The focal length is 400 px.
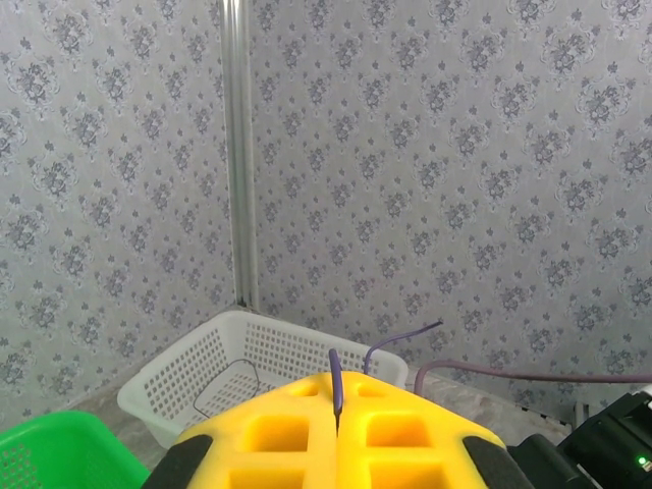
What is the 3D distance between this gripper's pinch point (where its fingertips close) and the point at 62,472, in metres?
0.584

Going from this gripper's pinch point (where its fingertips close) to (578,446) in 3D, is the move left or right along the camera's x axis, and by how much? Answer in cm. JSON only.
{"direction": "right", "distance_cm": 19.5}

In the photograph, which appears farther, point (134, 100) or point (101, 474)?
point (134, 100)

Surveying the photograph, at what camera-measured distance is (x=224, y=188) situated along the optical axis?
885mm

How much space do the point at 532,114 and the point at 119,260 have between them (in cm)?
71.4

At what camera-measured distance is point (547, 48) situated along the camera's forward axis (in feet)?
1.840

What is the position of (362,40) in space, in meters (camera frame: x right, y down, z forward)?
(0.054, -0.353, 0.685)

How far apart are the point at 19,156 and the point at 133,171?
0.564 ft

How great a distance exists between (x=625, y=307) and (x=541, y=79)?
1.215 ft

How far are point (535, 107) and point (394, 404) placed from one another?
2.098ft

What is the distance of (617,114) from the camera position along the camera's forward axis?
1.790 ft

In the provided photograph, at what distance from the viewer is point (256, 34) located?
782 mm

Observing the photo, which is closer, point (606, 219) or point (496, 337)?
point (606, 219)

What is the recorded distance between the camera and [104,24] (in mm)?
589

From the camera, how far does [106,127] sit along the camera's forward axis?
0.624m

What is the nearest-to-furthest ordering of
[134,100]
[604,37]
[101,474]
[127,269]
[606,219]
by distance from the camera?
[101,474], [604,37], [606,219], [134,100], [127,269]

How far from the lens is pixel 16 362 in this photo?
1.899ft

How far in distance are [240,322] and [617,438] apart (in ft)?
1.863

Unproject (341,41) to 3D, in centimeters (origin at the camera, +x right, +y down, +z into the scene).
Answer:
(1.9, -36.0, 70.3)

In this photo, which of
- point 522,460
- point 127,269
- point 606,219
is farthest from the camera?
point 127,269

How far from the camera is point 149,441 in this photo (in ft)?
1.912

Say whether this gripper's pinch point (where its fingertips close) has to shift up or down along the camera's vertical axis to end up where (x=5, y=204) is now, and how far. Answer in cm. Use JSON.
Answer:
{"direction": "up", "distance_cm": 9.0}

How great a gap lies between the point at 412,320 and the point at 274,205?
386 millimetres

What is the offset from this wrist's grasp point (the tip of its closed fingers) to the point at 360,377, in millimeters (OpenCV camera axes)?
(5, -6, -6)

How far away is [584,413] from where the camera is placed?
668 millimetres

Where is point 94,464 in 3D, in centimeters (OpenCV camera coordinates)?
(-28.6, 26.4, 47.7)

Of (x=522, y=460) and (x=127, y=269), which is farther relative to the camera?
(x=127, y=269)
